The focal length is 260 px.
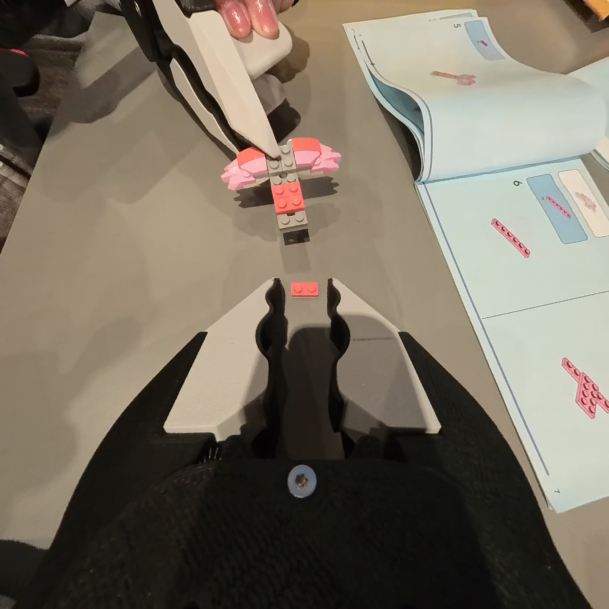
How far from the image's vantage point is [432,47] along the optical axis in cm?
22.4

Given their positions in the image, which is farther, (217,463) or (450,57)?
(450,57)

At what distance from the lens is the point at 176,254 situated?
161 mm

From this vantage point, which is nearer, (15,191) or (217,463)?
(217,463)

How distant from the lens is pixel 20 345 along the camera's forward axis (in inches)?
5.58

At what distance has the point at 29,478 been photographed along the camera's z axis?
0.123 metres

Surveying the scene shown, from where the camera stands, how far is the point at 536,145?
17.1 centimetres

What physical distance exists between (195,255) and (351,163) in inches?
5.01

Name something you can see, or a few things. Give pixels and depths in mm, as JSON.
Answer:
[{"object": "red plate", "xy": [304, 289], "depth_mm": 154}, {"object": "table", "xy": [132, 230], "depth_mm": 165}]

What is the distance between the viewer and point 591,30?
23.7 centimetres

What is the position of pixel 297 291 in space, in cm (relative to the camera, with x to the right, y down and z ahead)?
(-0.4, -0.8, 15.2)

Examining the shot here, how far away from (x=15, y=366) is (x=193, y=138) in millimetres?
180

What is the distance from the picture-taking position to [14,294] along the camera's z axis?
15.0cm

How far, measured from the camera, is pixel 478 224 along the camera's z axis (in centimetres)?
17.1

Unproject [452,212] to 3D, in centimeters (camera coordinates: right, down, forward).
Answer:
(10.1, -6.2, 17.3)

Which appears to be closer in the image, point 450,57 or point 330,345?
point 330,345

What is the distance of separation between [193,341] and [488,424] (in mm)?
91

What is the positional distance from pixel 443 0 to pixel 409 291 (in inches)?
12.05
